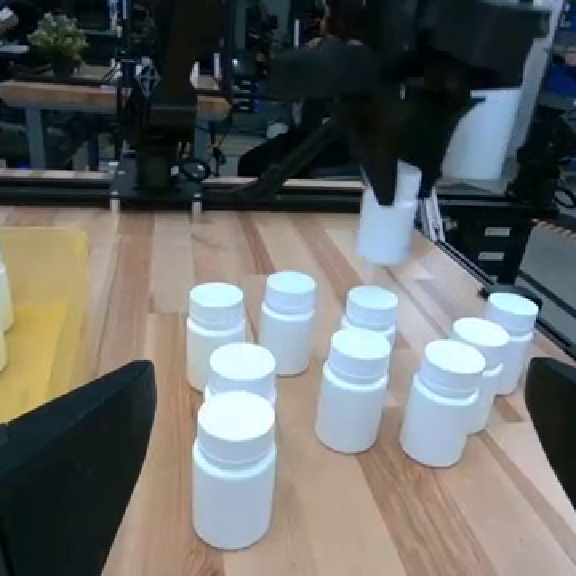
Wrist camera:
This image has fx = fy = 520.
| gripper line-up move for the bottle @ (234, 447) (mm) | left: 39 / down: 85 |
| TCP to the bottle @ (234, 447) along tool axis (mm) | 93 |
